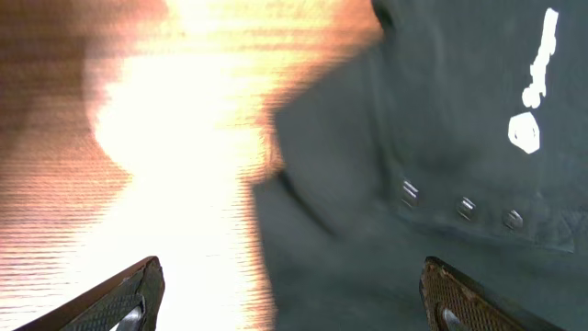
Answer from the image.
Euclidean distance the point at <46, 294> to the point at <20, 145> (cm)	8
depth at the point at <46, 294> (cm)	16
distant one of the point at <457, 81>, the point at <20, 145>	point at <457, 81>
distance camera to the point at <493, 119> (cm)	19
